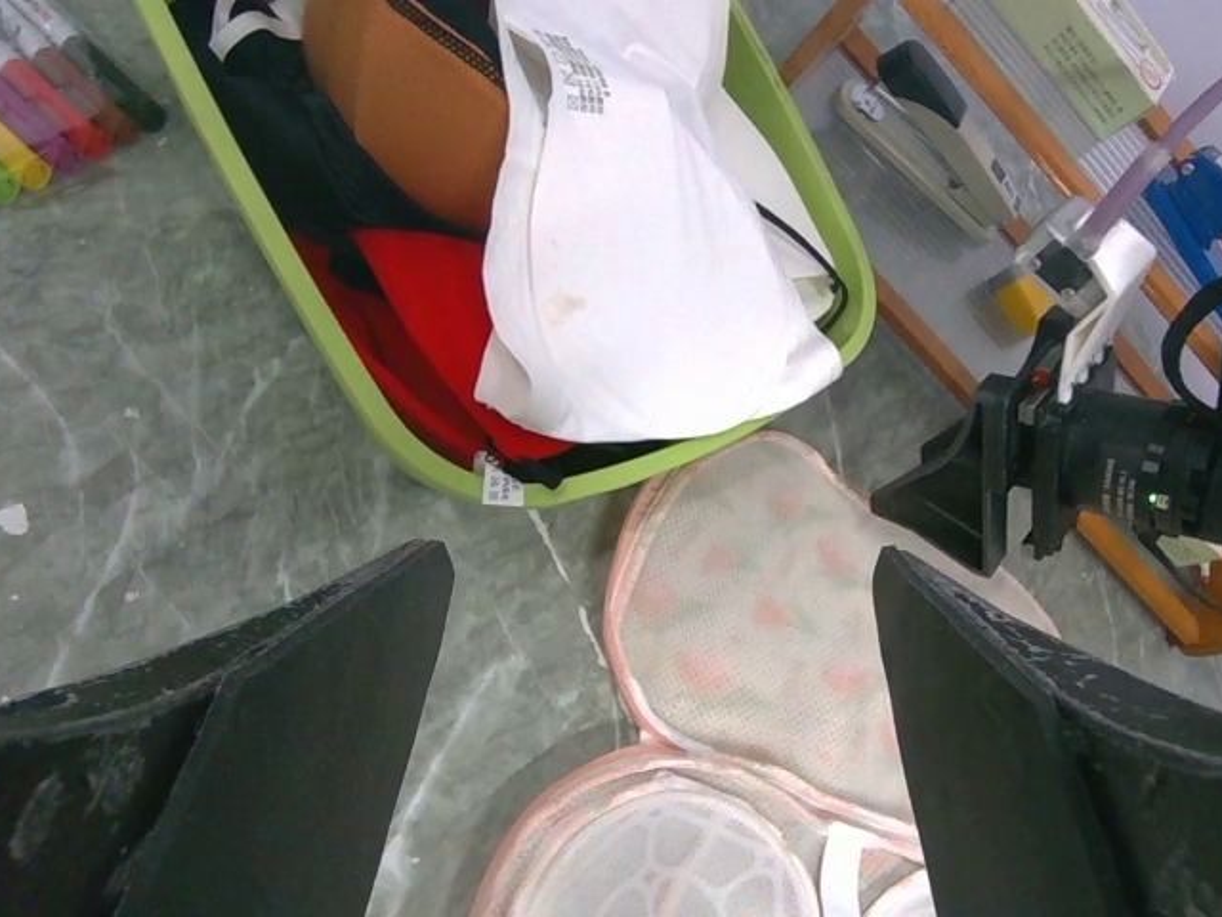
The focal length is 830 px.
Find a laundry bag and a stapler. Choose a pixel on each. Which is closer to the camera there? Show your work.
Laundry bag: pixel (743, 816), depth ~ 37.8 cm
Stapler: pixel (900, 109), depth ~ 54.6 cm
Comparison: 37.8 < 54.6
Closer: laundry bag
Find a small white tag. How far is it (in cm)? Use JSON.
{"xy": [501, 488], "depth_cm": 29.0}
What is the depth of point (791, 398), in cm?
36.3
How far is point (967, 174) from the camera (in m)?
0.56
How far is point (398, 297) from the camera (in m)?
0.29
